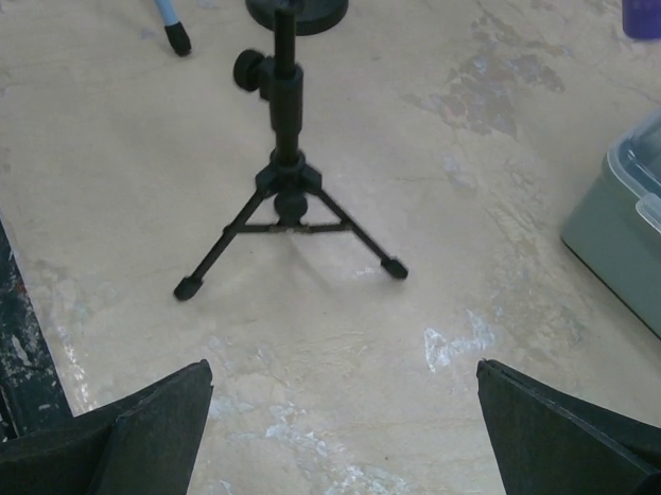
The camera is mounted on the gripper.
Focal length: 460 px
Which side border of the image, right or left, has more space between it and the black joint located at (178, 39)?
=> Right.
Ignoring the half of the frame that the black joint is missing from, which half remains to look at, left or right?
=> Left.
